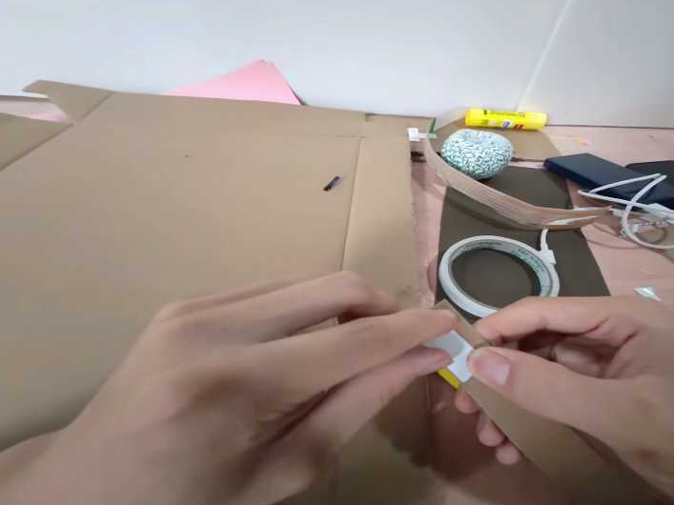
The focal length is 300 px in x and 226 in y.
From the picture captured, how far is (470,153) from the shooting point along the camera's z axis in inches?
10.45

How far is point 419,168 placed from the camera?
0.332 metres

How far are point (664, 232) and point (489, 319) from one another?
0.281m

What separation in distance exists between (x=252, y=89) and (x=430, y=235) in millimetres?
356

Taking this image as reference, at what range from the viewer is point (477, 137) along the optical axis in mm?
278

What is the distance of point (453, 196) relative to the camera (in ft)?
0.962

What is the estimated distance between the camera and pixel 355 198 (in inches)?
11.47

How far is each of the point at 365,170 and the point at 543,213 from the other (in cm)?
18.7

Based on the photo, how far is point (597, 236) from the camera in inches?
9.43

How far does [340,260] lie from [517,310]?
14.8cm

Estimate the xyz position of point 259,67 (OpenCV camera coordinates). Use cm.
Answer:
(-9.5, -31.3, 38.6)

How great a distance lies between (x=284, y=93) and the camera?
40.6 centimetres

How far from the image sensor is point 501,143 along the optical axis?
0.266 metres

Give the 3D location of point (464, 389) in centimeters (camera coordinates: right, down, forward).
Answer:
(5.5, 7.6, 12.7)

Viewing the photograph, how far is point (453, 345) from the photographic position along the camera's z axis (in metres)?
0.129

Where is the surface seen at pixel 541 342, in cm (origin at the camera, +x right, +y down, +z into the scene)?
(9.9, 5.9, 13.5)

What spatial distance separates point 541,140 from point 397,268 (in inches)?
13.78
